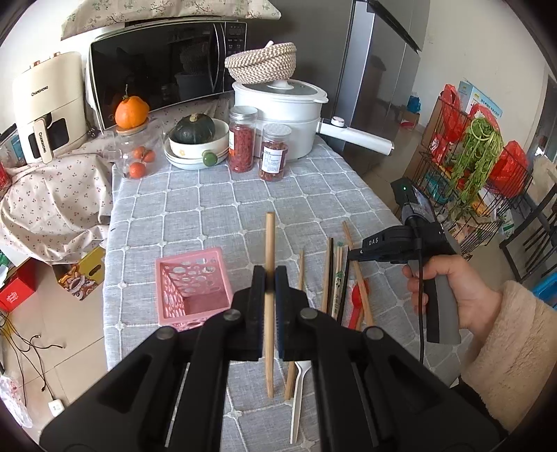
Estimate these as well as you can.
1. Can you tell if the spot at pixel x=344, y=114 is more than 1.2m away from the camera?
No.
2. The spot at pixel x=336, y=224 is how far from the camera? (in metres)
Approx. 0.402m.
3. distance from the spot at pixel x=336, y=224 to the spot at pixel x=403, y=344? (in metres)
Approx. 0.257m.
4. Figure out whether the spot at pixel x=406, y=146 or the spot at pixel x=241, y=161 is nearer the camera.
The spot at pixel x=241, y=161.
5. What depth does the camera see the spot at pixel x=212, y=332 at? (in metres)
Approx. 0.069m.
